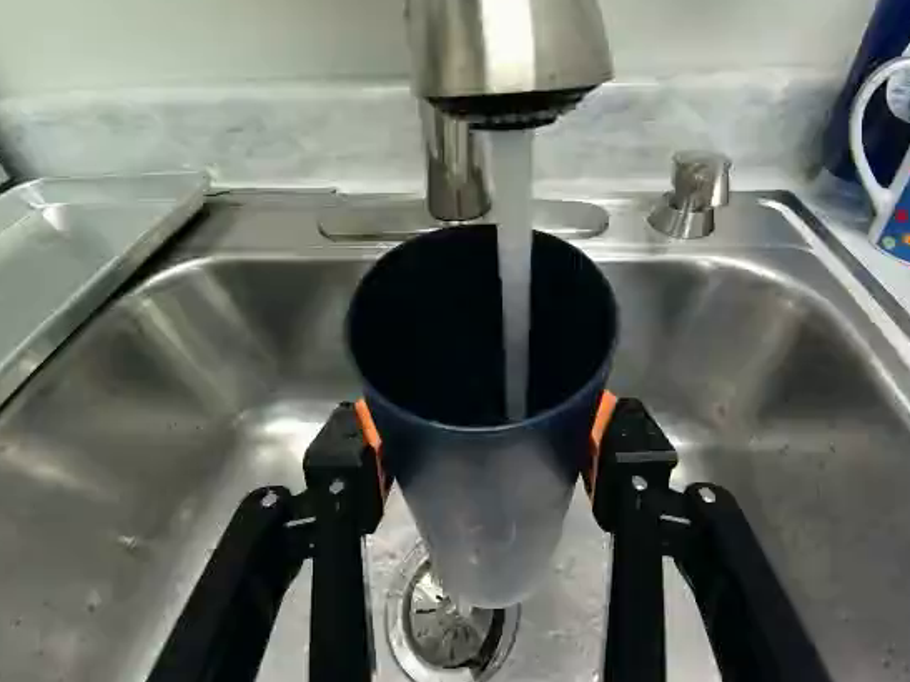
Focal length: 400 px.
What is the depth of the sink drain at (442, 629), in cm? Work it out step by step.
Actual size ≈ 10.8 cm
Endpoints: (388, 592), (498, 667)
Size in pixels = √((498 − 388)² + (667 − 592)²) = 133 px
Depth = focal length × actual size / size in pixels = 400 × 10.8 / 133 = 32.5 cm
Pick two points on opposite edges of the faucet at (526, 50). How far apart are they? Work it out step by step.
Actual size ≈ 4.8 cm
Endpoints: (412, 62), (606, 42)
Size in pixels = √((606 − 412)² + (62 − 42)²) = 195 px
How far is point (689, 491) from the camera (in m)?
0.12
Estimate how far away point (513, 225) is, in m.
0.12
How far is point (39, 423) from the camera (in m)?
0.25
